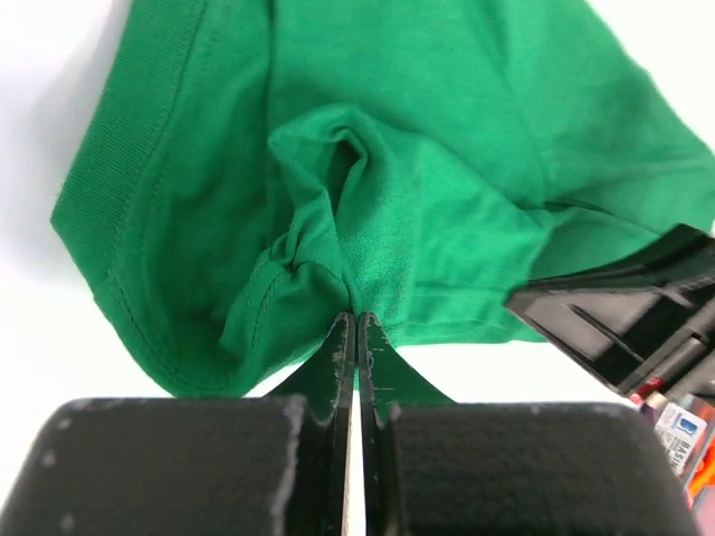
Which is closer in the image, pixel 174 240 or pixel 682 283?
pixel 174 240

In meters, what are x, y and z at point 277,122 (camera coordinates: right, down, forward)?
(-0.030, -0.053, 0.155)

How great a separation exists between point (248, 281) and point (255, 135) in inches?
2.09

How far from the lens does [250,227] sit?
6.33 inches

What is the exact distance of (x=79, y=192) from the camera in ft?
0.410

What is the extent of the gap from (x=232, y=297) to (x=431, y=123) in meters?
0.117

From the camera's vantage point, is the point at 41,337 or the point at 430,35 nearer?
the point at 41,337

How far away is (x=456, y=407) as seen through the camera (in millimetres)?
34

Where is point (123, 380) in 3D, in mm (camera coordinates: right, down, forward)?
(-85, 39, 154)

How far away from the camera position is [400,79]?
18.0cm

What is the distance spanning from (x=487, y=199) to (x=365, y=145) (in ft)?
0.265

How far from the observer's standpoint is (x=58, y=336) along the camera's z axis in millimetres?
137

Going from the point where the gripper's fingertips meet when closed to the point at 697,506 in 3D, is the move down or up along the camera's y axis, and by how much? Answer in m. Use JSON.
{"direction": "down", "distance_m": 0.381}

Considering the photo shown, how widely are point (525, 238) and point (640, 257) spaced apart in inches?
2.95

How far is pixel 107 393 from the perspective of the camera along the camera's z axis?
0.501 ft

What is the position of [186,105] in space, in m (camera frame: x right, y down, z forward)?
(-0.055, -0.052, 0.136)

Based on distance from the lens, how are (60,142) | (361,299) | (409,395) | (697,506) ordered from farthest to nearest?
(697,506) → (361,299) → (60,142) → (409,395)

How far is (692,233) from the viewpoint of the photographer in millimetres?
251

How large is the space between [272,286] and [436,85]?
11.6 centimetres

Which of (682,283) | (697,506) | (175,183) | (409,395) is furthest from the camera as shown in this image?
(697,506)

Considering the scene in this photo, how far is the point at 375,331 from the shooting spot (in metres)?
0.125

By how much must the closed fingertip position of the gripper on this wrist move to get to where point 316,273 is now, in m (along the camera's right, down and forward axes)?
(-0.013, -0.017, 0.000)

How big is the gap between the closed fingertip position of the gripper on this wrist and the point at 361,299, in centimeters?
1.6

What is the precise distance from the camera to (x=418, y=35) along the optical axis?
17.7 centimetres

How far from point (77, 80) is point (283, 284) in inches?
3.22

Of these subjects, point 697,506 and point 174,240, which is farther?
point 697,506

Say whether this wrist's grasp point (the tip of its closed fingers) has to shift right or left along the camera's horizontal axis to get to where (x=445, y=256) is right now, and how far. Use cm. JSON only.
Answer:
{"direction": "right", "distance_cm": 4.4}
